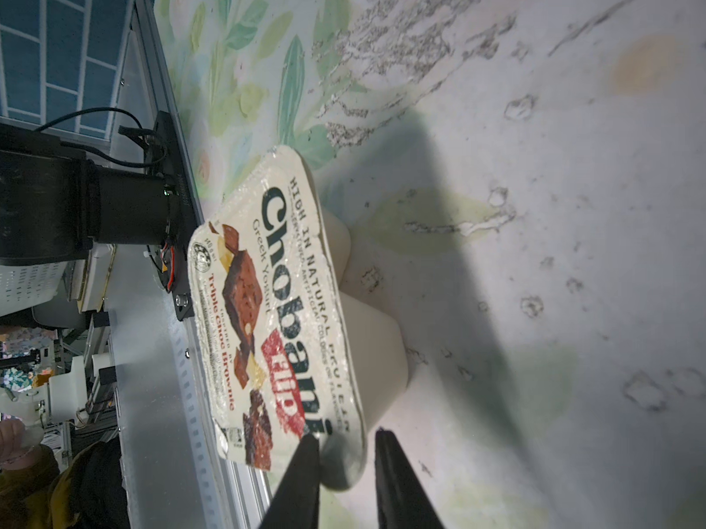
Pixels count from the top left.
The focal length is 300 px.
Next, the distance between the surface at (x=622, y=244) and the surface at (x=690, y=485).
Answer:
5.5 cm
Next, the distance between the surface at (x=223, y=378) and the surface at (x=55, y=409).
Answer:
86.5 cm
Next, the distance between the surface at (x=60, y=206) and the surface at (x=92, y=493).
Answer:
80.4 cm
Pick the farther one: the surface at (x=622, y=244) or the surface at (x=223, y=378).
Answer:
the surface at (x=223, y=378)
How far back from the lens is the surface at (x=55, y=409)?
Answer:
66.4 cm
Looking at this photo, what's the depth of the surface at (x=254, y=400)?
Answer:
12.3 cm
